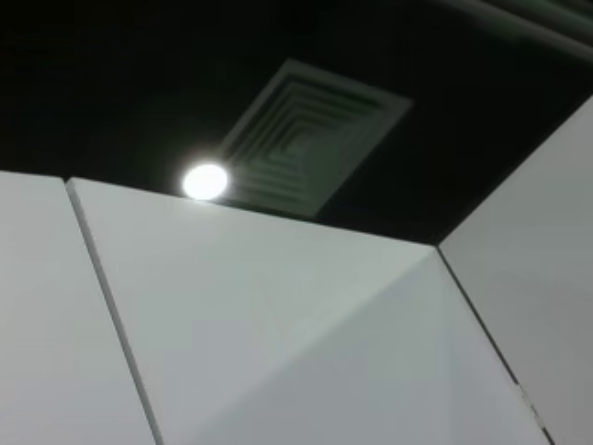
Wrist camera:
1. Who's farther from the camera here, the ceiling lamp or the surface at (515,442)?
ceiling lamp
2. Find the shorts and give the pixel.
no shorts visible
